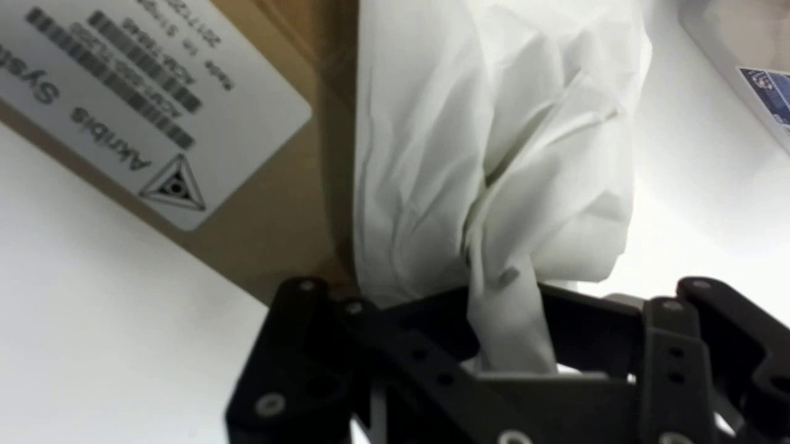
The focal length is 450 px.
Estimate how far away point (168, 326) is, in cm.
20.2
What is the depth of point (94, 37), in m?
0.106
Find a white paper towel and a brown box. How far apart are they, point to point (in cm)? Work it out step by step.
White paper towel: at (500, 81), depth ≈ 12.8 cm
Brown box: at (275, 235), depth ≈ 13.3 cm
Difference in the image plane ≈ 7.9 cm
Depth difference = 13.3 - 12.8 = 0.5 cm
Distance = √(difference in the image plane² + depth difference²) = √(7.9² + 0.5²) = 7.9 cm
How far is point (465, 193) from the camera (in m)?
0.125
